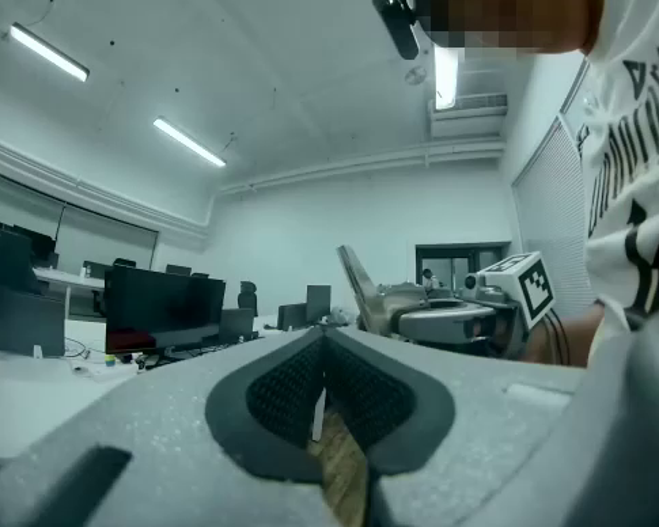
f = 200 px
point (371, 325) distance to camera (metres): 0.20
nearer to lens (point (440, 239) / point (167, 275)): point (167, 275)
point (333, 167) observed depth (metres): 2.75
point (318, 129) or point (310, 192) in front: point (318, 129)
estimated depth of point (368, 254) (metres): 2.80
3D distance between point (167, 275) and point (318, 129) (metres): 2.84
